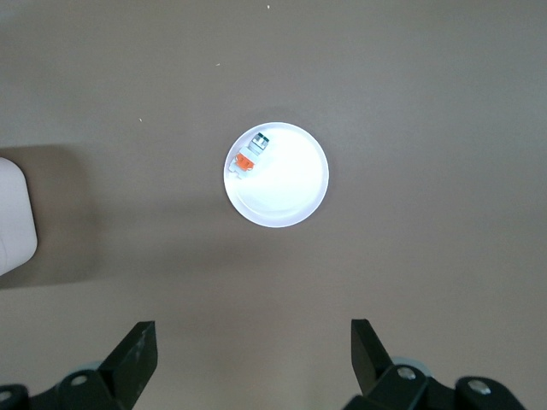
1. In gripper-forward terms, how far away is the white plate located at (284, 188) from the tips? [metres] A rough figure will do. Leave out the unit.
0.44
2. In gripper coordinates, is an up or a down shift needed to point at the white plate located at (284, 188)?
up
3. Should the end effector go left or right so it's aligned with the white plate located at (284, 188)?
right
